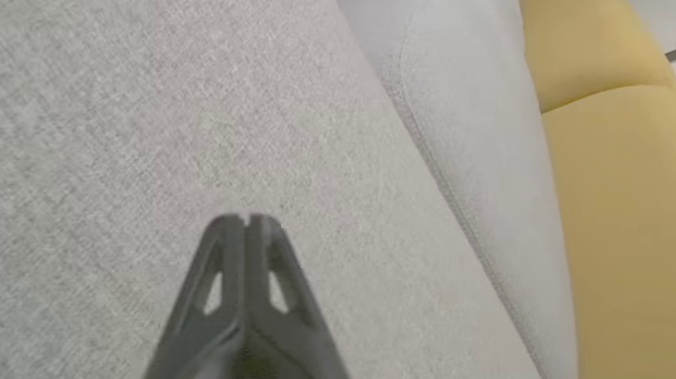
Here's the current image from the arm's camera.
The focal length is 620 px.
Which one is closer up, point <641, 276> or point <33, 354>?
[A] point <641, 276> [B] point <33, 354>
[B]
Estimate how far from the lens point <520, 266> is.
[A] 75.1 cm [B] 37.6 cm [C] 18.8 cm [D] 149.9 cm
[A]
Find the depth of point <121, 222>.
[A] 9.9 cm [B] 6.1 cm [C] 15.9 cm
[C]
